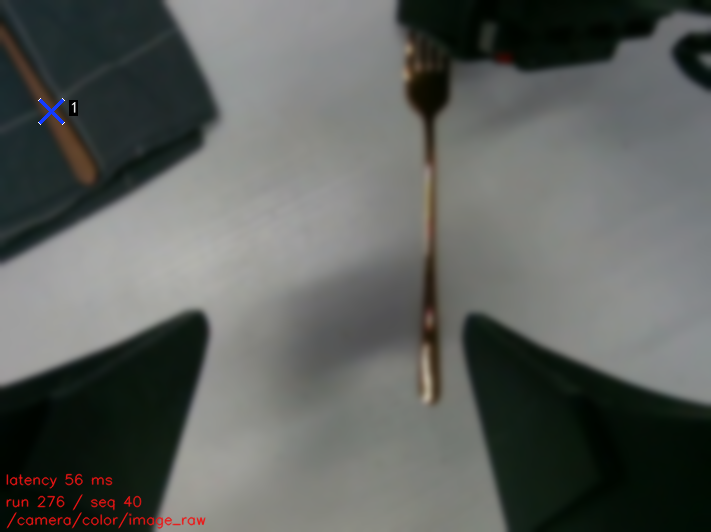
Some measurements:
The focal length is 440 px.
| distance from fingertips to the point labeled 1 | 187 millimeters |
